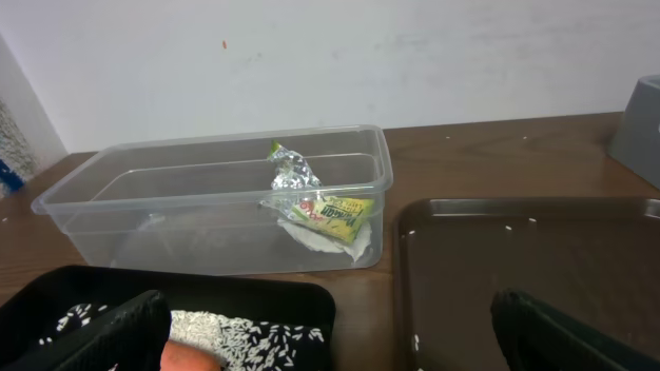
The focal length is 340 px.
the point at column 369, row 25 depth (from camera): 529 millimetres
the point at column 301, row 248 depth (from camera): 317 millimetres
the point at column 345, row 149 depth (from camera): 386 millimetres
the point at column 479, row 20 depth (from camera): 519 millimetres
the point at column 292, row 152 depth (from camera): 359 millimetres
